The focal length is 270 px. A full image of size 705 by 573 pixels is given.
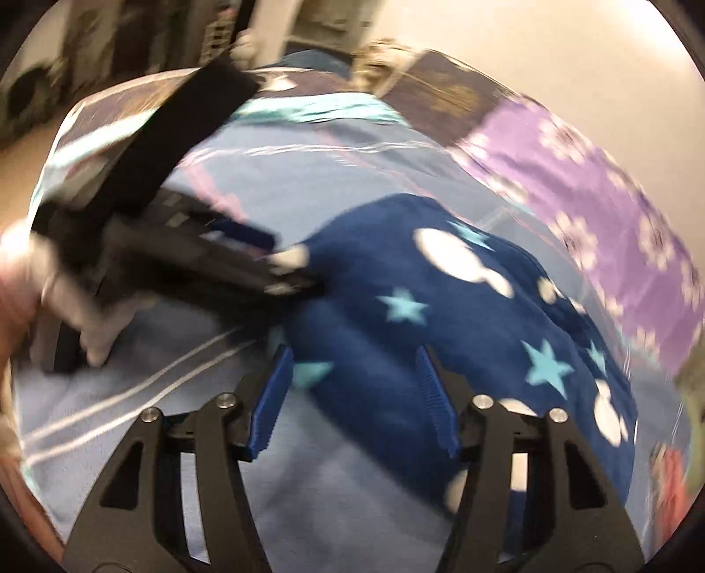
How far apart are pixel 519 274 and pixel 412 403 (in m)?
0.22

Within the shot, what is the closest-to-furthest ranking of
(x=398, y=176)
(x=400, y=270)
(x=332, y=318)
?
(x=332, y=318) → (x=400, y=270) → (x=398, y=176)

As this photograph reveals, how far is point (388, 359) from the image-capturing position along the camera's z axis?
152 mm

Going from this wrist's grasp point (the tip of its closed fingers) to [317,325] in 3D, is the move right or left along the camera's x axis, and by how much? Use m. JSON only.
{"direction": "left", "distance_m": 0.023}

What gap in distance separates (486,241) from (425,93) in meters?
1.11

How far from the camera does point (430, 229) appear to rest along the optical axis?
23.6 centimetres

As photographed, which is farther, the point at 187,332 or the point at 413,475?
the point at 187,332

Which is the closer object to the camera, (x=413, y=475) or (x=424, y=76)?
(x=413, y=475)

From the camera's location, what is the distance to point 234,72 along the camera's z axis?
0.07m

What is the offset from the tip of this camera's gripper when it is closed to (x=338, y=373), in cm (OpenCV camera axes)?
(-0.9, 1.8, 1.9)

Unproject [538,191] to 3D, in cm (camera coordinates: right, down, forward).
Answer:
(71.0, -33.0, 81.7)

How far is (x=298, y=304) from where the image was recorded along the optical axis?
171 millimetres

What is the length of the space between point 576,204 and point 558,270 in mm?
497

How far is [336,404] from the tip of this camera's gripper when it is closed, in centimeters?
3.9

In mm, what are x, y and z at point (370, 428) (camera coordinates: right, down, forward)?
(10, 84, 134)

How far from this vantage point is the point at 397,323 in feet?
0.52

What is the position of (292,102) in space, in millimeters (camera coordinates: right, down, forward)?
(-155, -447, 572)

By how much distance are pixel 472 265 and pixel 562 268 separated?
522 mm

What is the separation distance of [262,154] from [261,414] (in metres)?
0.42

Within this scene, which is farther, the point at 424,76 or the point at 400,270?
the point at 424,76

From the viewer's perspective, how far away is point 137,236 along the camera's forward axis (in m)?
0.07

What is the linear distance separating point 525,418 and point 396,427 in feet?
0.28

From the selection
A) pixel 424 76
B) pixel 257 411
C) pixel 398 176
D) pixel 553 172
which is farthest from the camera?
pixel 424 76

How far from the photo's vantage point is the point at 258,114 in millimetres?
469

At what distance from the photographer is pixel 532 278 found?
274mm

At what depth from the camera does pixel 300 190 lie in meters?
0.32

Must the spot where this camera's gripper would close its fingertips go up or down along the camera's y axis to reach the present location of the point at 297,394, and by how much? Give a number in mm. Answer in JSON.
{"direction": "down", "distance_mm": 32}
